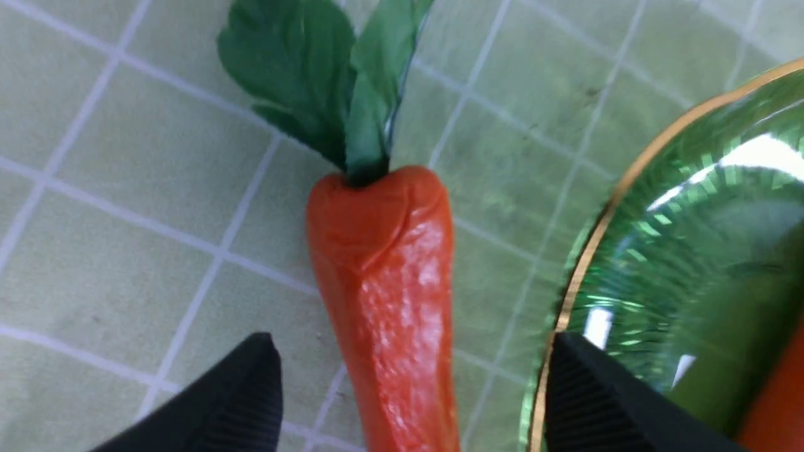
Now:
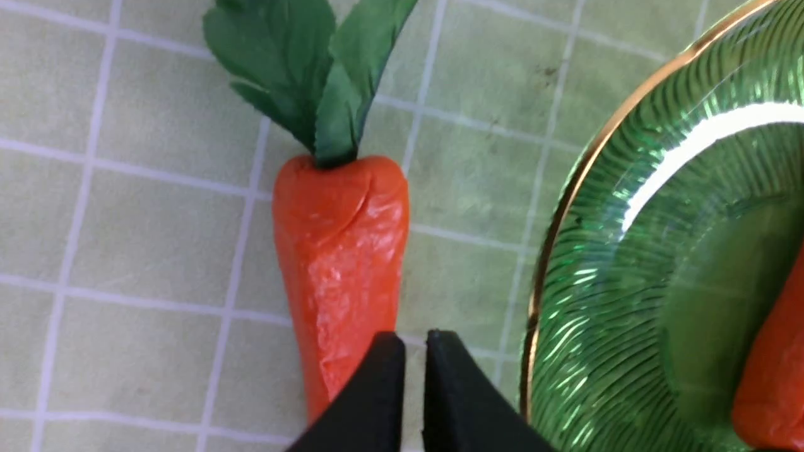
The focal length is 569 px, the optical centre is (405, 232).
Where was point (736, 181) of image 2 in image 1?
[742, 241]
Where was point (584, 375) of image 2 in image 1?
hidden
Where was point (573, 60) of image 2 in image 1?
[614, 88]
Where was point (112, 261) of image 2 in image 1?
[108, 162]
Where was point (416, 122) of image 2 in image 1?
[460, 104]
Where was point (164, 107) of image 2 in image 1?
[210, 17]
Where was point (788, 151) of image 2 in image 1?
[792, 221]
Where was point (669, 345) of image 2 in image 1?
hidden
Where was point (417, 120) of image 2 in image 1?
[462, 102]
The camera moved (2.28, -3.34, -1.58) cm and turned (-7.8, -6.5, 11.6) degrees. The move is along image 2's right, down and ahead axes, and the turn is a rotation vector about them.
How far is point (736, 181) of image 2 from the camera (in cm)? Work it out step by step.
Same point in image 1: (742, 241)
Lens distortion: small
With the camera's turn undone = (742, 241) rotated by (7.8, 6.5, -11.6) degrees = (828, 79)
Shift in y = 79 - 181 = -102 px
Pixels from centre = 79 - 232 = -153 px
Depth = (focal length * move down - pixels from centre * move ahead) / shift = (569 * (-3.34) - (-153) * (-1.58)) / (-102) = (-1900.46 - 241.74) / (-102) = -2142.2 / (-102) = 21.0 cm
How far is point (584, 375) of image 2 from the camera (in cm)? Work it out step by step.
Same point in image 1: hidden, so can't triangulate
Depth by eye ~ 20.2 cm
